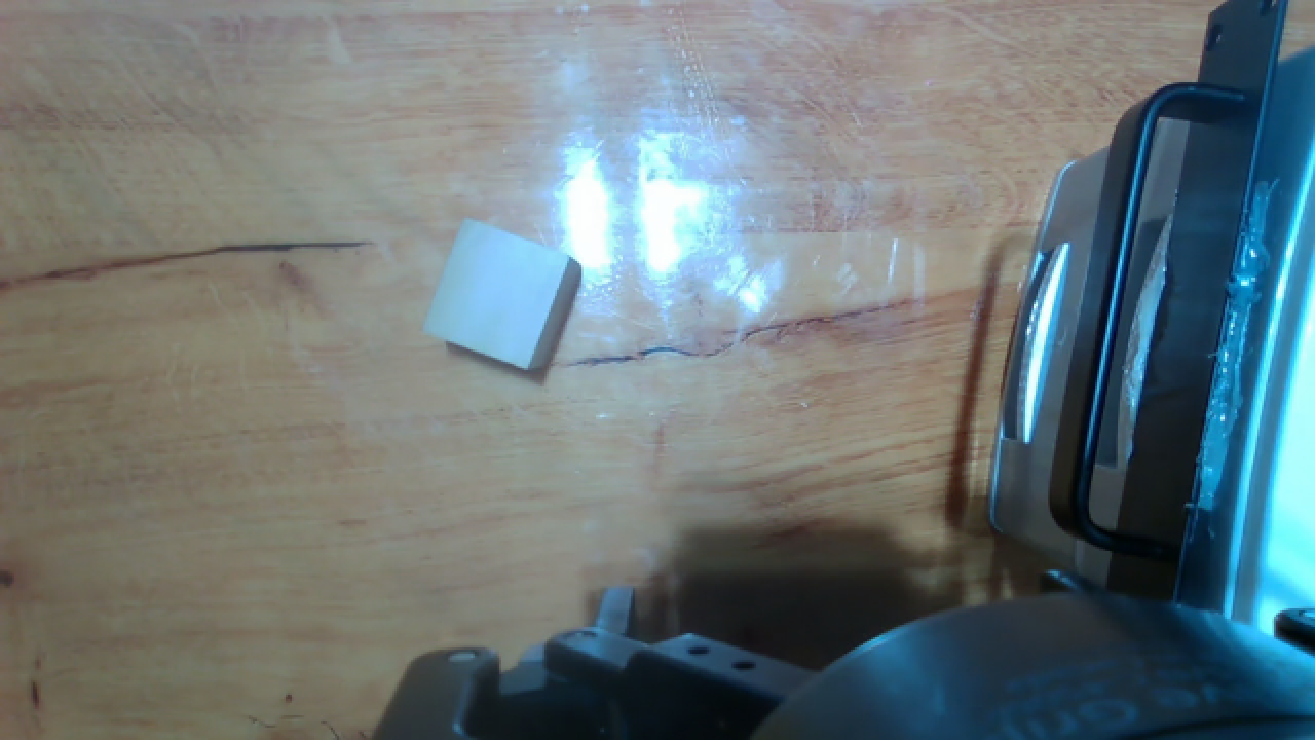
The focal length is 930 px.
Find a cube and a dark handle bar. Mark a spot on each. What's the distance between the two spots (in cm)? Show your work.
Cube: pixel (504, 294), depth ≈ 37.6 cm
Dark handle bar: pixel (1122, 247), depth ≈ 25.8 cm
Offset across the image ≈ 19.2 cm
Depth offset = 37.6 - 25.8 = 11.8 cm
Straight-line distance = sqrt(offset across the image^2 + depth offset^2) = sqrt(19.2^2 + 11.8^2) = 22.5 cm
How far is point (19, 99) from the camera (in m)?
0.424
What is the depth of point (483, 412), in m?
0.427
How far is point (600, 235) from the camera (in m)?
0.425
